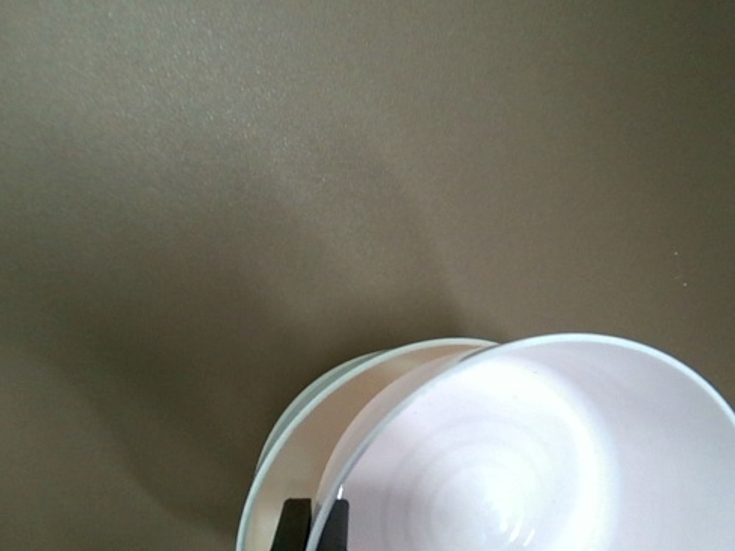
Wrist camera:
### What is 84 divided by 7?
12

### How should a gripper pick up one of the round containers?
Pinch its rim gently.

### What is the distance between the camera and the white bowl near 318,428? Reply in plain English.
The z-distance from the camera to the white bowl near 318,428 is 18.3 cm.

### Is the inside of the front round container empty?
Yes, it's empty.

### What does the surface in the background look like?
A plain brownish-grey surface.

